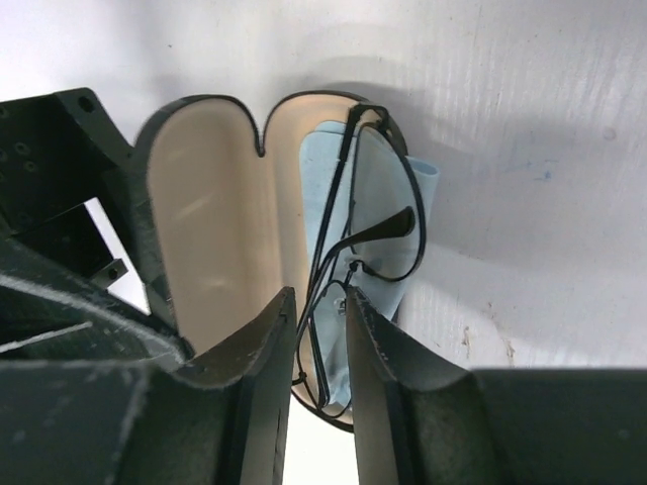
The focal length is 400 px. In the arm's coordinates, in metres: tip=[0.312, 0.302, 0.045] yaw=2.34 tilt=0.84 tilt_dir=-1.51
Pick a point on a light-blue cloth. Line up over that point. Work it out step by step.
Light-blue cloth: pixel (382, 186)
Spot straight below the gripper: (353, 276)
Gap right in the picture ≈ 0.012 m
Gap up in the picture ≈ 0.040 m
Picture right, in the arm's axes = (cos(yaw), sin(yaw)) = (cos(2.34), sin(2.34)) = (-0.696, 0.718)
Picture up, in the arm's axes = (-sin(yaw), cos(yaw)) = (-0.718, -0.696)
Move = gap right · picture right + gap up · picture up = 0.012 · (-0.696, 0.718) + 0.040 · (-0.718, -0.696) = (-0.037, -0.019) m
New position = tip + move = (0.312, 0.302) + (-0.037, -0.019) = (0.275, 0.283) m
Distance to move = √((-0.037)² + (-0.019)²) = 0.042 m
Lined up before the move (within 0.02 m)? 0.042 ≥ 0.02, so no
